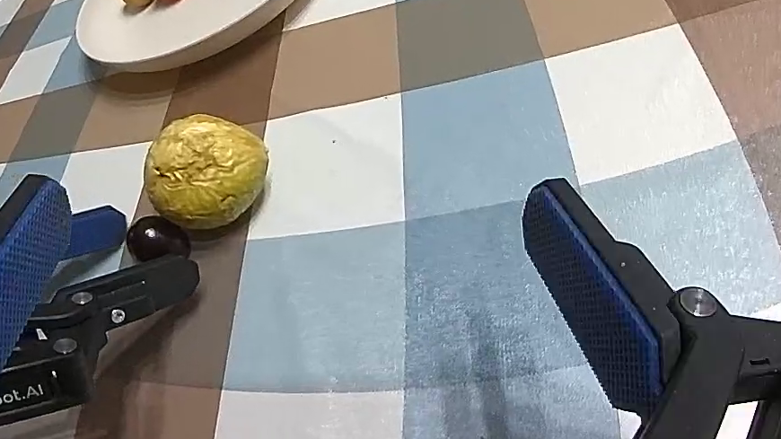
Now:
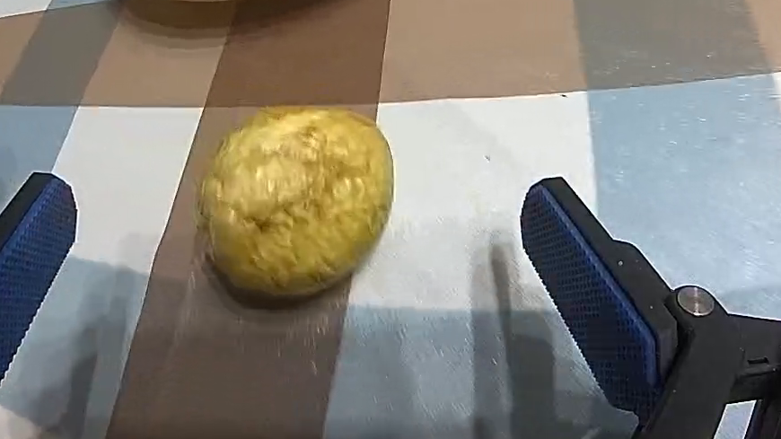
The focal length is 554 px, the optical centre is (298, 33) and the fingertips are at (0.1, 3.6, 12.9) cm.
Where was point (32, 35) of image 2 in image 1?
[32, 112]
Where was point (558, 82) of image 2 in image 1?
[386, 89]
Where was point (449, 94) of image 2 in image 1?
[312, 108]
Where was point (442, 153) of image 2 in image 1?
[306, 144]
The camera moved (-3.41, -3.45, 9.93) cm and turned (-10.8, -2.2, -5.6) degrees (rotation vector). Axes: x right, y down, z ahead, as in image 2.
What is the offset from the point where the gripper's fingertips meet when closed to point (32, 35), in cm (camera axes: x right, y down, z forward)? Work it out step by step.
Match in image 1: (32, 112)
Lens distortion: too large to triangulate
Estimated depth ≈ 29.8 cm
Right of the camera ≈ -15.6 cm
Down from the camera ≈ 0.1 cm
Offset = (right, down, depth) − fingertips = (-15.6, 0.1, 29.8) − (0.1, 3.6, 12.9) = (-15.7, -3.5, 16.9) cm
Between the fingers? no
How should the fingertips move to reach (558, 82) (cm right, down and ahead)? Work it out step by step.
Match in image 1: (386, 89)
Lens distortion: too large to triangulate
Estimated depth ≈ 16.8 cm
Right of the camera ≈ 8.6 cm
Down from the camera ≈ 1.6 cm
Offset = (right, down, depth) − fingertips = (8.6, 1.6, 16.8) − (0.1, 3.6, 12.9) = (8.5, -2.0, 3.9) cm
Between the fingers? no
